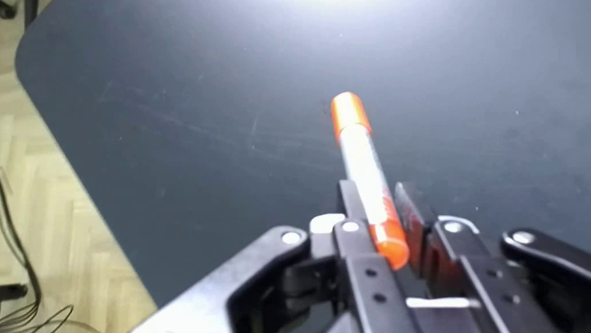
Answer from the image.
Q1. Relative to the camera, is the point at (x=460, y=269) nearer than the point at (x=77, y=269)?
A1. Yes.

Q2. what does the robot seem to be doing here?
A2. it seems to be grasping or releasing a marker at the dark table.

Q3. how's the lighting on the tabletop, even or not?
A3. it's uneven, with a bright glare at the top of the table and darker areas elsewhere.

Q4. Report the point-to-point distance between the marker at (x=364, y=167) and the point at (x=460, y=269). I need it in inches. Roughly is fine. Digits only.
A4. 3

Q5. How far is the point at (x=431, y=53) from me, looking through this camera, in inches? Roughly is fine. Digits only.
A5. 15

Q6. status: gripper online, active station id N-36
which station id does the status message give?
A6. N-36

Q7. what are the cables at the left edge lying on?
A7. the wood-patterned floor

Q8. From the camera, how far is the marker at (x=364, y=167), in inches? Roughly is fine. Digits only.
A8. 7

